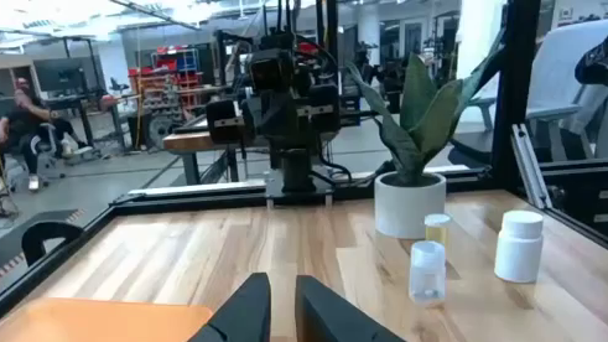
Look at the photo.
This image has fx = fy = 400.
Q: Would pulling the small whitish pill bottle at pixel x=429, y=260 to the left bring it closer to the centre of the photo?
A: Yes.
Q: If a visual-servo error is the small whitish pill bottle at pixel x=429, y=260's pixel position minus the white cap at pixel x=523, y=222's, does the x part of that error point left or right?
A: Left.
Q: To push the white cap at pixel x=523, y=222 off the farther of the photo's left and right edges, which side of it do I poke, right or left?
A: Right.
